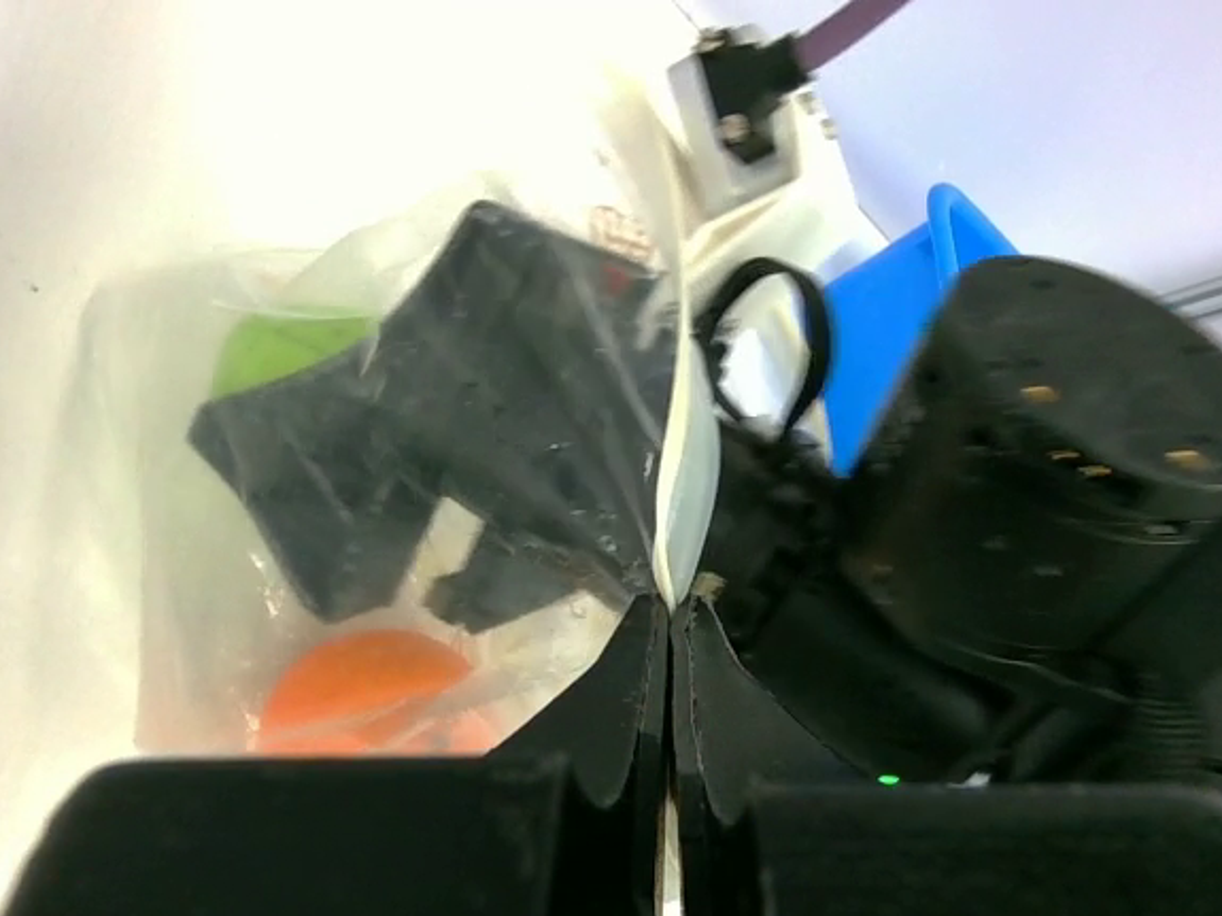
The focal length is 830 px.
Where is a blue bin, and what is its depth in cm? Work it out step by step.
Position in the image: (883, 302)
Endpoints: (823, 399), (970, 204)
Span in the image = √((970 - 823)² + (399 - 204)²) = 244 px
Physical span ≈ 16.3 cm
Depth = focal length × physical span / span in the image = 830 × 16.3 / 244 = 55.4 cm
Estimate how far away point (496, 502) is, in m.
0.184
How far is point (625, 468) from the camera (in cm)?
17.1
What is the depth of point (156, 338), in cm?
27.9
